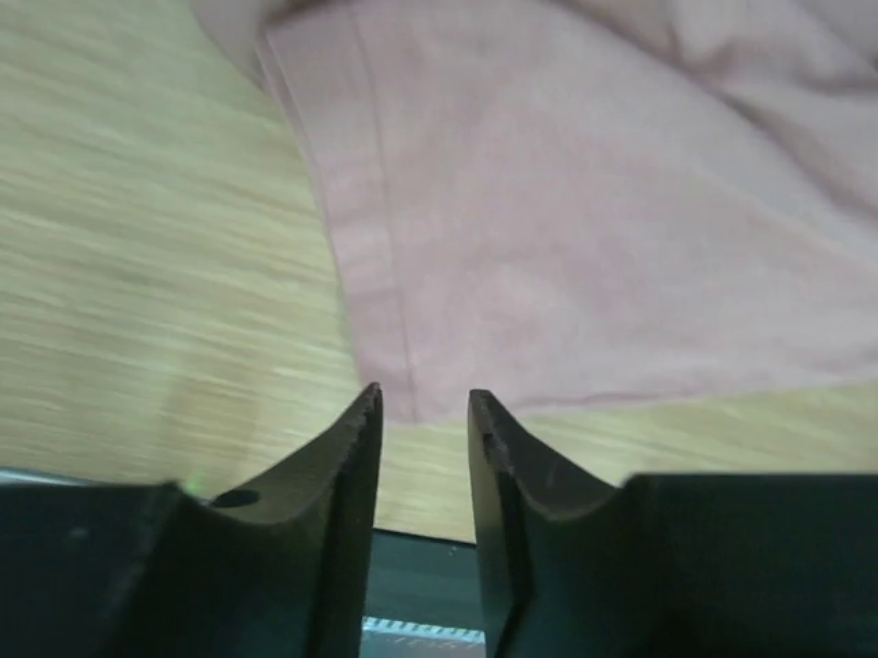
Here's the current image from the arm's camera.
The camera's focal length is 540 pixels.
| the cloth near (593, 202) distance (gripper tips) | 133 millimeters |
